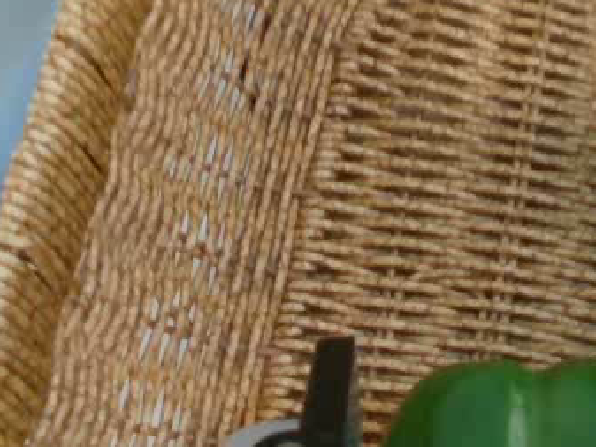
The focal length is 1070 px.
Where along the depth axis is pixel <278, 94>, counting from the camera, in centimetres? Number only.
26.9
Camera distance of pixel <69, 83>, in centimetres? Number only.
21.4
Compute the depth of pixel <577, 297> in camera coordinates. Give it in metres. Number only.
0.256
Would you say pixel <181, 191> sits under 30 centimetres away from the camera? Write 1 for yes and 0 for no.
1
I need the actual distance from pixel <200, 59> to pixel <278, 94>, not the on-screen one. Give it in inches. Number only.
1.0
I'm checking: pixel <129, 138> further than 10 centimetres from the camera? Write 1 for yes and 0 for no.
1
